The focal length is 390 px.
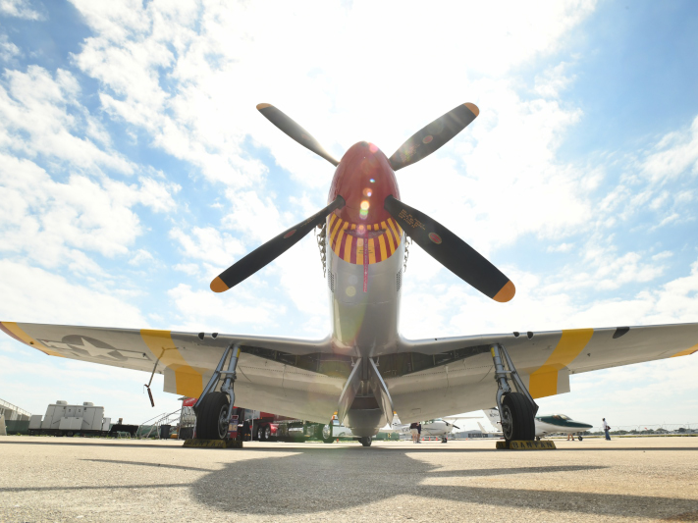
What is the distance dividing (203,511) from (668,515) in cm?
216

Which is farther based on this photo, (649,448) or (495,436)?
(495,436)

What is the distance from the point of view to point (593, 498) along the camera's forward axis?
84.2 inches

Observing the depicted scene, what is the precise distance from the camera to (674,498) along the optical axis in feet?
6.94

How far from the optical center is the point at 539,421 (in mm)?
30706

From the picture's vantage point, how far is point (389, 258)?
7.24 m

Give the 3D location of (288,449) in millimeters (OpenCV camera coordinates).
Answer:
(-1677, 5237, 10804)

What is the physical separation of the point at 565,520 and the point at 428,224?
499 centimetres

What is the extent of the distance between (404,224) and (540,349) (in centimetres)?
516

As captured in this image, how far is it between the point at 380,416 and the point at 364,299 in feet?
14.0

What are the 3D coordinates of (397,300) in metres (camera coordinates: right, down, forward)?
(1.01, 0.81, 7.96)

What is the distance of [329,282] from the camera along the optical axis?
7833 millimetres

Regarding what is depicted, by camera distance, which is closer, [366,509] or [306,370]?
[366,509]

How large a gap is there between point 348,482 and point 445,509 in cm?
131

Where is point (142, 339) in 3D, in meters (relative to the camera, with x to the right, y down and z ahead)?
(-4.85, 1.85, 9.32)

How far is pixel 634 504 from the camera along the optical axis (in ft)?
6.44

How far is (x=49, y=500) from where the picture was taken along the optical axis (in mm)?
2094

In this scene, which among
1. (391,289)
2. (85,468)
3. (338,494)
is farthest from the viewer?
(391,289)

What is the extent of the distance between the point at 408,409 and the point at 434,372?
230 cm

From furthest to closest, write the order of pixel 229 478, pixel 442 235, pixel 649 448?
pixel 649 448
pixel 442 235
pixel 229 478

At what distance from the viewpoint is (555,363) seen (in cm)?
967

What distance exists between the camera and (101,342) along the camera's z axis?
9629 mm

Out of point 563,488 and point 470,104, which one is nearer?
point 563,488
